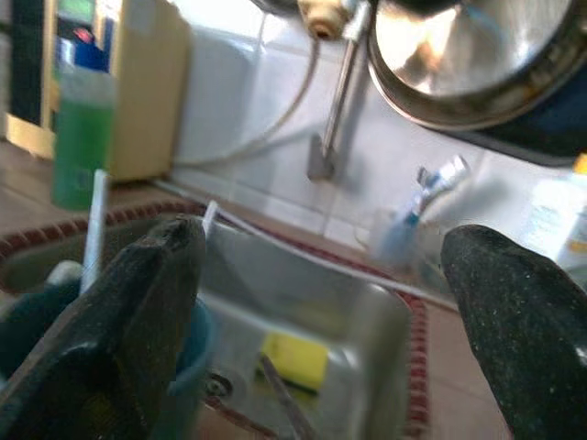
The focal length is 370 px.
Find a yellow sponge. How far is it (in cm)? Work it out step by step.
Position in the image: (300, 359)
Endpoints: (262, 349), (324, 370)
Apparent span = √((324 - 262)² + (370 - 349)²) = 65 px
Real span ≈ 9.1 cm
Distance = focal length · real span / apparent span = 370 · 9.1 / 65 = 51.8 cm
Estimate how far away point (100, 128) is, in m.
0.449
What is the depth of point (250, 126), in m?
0.641
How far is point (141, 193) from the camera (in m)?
0.592
